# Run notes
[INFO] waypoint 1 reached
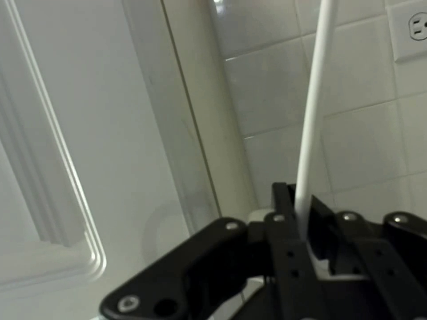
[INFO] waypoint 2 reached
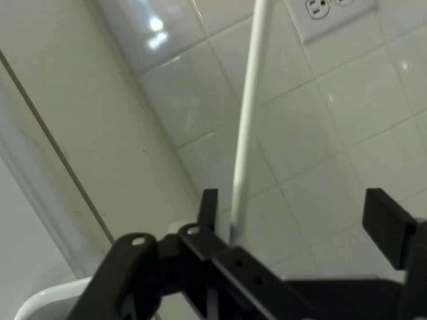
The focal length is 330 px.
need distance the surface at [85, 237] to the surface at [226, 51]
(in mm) roughly 335 mm
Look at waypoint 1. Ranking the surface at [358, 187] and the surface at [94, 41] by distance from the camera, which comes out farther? the surface at [358, 187]
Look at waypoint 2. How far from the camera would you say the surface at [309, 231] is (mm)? roughly 473 mm
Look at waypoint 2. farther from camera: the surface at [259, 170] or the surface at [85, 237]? the surface at [259, 170]
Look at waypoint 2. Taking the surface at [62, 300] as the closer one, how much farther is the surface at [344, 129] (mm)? roughly 290 mm
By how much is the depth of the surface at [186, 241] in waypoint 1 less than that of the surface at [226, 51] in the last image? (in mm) 325 mm
